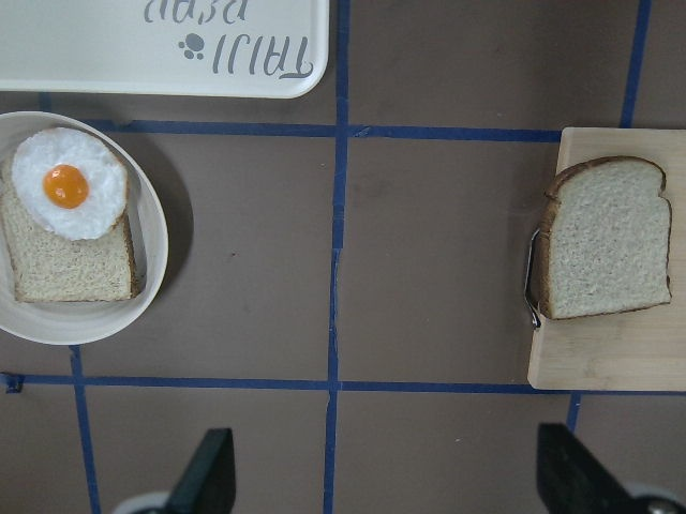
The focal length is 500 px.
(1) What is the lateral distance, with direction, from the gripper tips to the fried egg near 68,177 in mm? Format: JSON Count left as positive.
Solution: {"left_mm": 232}
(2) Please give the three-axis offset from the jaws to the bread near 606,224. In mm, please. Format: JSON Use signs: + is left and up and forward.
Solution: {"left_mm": -203, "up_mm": 56, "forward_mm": 261}
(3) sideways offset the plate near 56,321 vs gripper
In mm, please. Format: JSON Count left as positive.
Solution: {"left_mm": 272}
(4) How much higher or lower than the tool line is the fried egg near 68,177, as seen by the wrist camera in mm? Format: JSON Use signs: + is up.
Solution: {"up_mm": 94}
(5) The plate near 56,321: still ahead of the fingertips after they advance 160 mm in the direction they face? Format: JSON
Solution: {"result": true}
